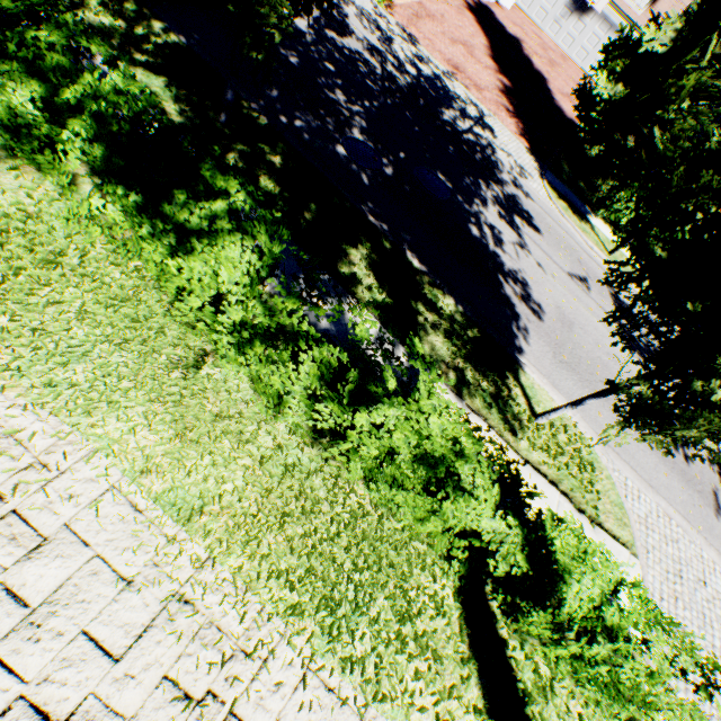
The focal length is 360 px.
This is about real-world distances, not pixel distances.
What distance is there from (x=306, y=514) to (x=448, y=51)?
20.8m

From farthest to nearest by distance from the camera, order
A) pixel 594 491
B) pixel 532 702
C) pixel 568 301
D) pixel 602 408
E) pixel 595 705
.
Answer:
pixel 568 301, pixel 602 408, pixel 594 491, pixel 595 705, pixel 532 702

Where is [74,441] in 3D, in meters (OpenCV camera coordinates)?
(-2.72, 0.77, 3.44)

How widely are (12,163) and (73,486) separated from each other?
3982mm

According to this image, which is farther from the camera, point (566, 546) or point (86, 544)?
point (566, 546)

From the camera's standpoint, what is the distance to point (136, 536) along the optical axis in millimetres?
3314

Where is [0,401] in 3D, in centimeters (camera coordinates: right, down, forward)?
(-328, 37, 329)

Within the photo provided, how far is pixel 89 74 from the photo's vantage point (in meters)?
3.94

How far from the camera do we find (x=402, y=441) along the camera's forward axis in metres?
3.55

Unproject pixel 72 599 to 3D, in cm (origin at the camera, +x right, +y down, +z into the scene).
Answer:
(-234, 195, 294)

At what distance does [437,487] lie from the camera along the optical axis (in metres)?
4.16

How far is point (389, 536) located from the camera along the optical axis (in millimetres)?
4438

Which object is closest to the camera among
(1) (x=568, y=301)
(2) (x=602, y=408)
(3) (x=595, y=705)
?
(3) (x=595, y=705)

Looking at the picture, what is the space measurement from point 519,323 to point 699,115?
38.8ft

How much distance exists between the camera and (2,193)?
4191 mm

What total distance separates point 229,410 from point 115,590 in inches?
73.9

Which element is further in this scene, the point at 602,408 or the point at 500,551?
the point at 602,408

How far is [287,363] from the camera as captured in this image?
3.78m

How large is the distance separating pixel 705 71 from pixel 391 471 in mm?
18662

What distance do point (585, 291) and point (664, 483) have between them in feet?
19.0

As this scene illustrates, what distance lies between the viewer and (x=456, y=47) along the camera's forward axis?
674 inches

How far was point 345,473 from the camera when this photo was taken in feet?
15.0

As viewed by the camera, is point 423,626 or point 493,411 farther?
point 493,411
